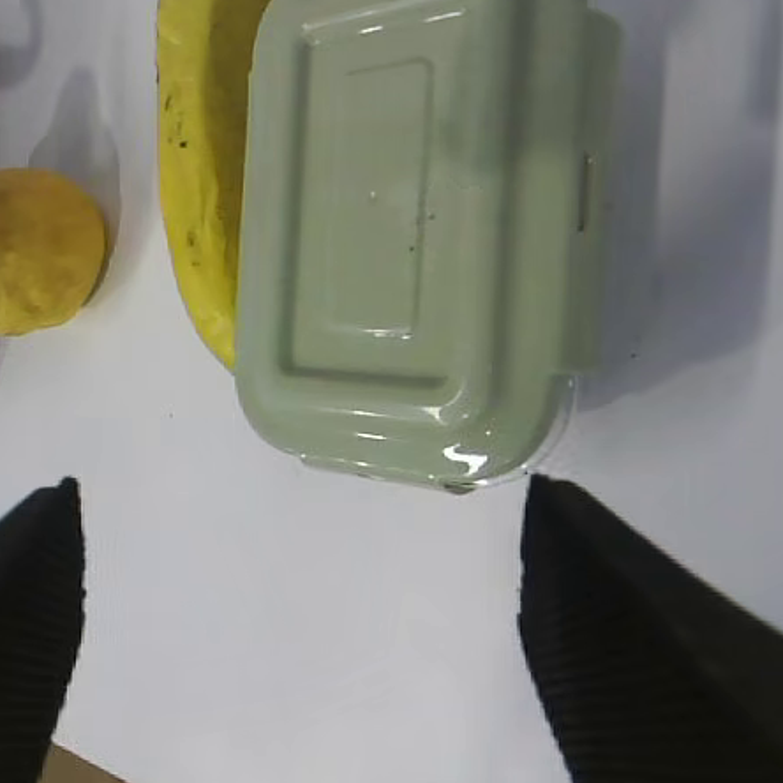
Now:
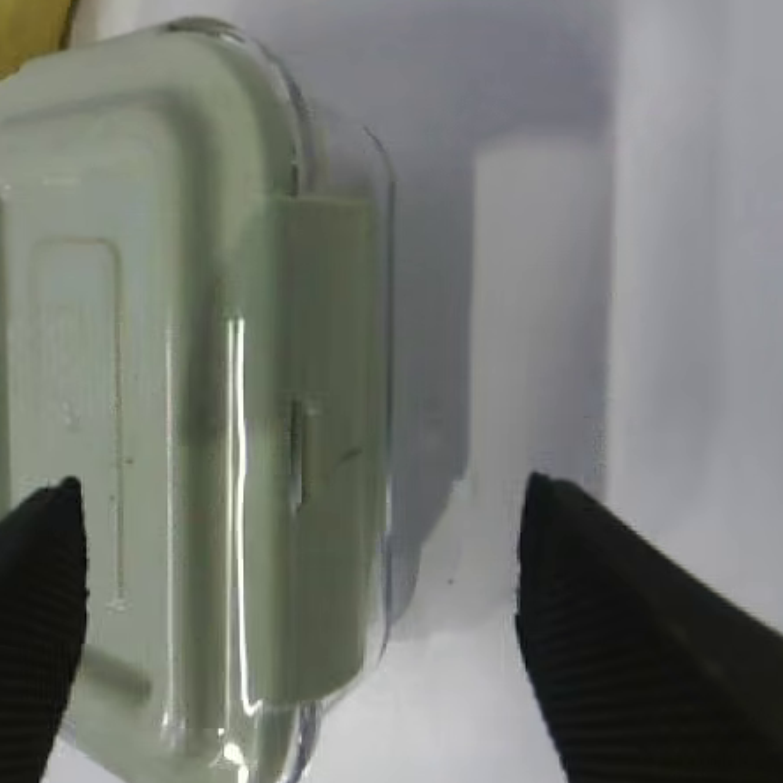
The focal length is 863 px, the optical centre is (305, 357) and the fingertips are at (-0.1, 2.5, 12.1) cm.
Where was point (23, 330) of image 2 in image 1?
[332, 138]
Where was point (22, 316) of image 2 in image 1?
[325, 130]
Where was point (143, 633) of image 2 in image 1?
[439, 344]
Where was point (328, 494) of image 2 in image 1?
[595, 230]
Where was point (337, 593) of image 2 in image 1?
[597, 304]
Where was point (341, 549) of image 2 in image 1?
[600, 273]
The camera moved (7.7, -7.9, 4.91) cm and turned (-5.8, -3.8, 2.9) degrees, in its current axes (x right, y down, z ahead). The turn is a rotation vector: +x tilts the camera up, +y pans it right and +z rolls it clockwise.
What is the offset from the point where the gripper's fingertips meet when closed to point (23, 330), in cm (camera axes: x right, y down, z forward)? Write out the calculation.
Match in image 1: (332, 138)
Lens distortion: small
Without the rotation = (332, 138) rotated by (5.8, 3.8, -2.9) degrees = (377, 39)
Disparity in x = 377 - 23 = 354 px
Pixels from centre = 377 - 305 = 72 px
Depth = (focal length · move right - pixels from centre · move ahead) / disparity = (863 · 7.7 - 72 · 4.91) / 354 = (6645.1 - 353.52) / 354 = 6291.58 / 354 = 17.8 cm
Right of the camera = (x - centre x) · depth / focal length = (23 - 305) · 17.8 / 863 = -5.8 cm
Down from the camera = (y - centre y) · depth / focal length = (330 - 357) · 17.8 / 863 = -0.6 cm
From the fingertips = (right, down, depth) - fingertips = (-5.8, -0.6, 17.8) - (-0.1, 2.5, 12.1) = (-5.7, -3.1, 5.7) cm
Between the fingers? no
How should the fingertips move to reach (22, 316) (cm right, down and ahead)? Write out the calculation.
Match in image 1: (325, 130)
Lens distortion: small
Without the rotation = (325, 130) rotated by (5.8, 3.8, -2.9) degrees = (370, 31)
Disparity in x = 370 - 22 = 348 px
Pixels from centre = 370 - 305 = 65 px
Depth = (focal length · move right - pixels from centre · move ahead) / disparity = (863 · 7.7 - 65 · 4.91) / 348 = (6645.1 - 319.15) / 348 = 6325.95 / 348 = 18.2 cm
Right of the camera = (x - centre x) · depth / focal length = (22 - 305) · 18.2 / 863 = -6.0 cm
Down from the camera = (y - centre y) · depth / focal length = (316 - 357) · 18.2 / 863 = -0.9 cm
From the fingertips = (right, down, depth) - fingertips = (-6.0, -0.9, 18.2) - (-0.1, 2.5, 12.1) = (-5.9, -3.4, 6.1) cm
Between the fingers? no
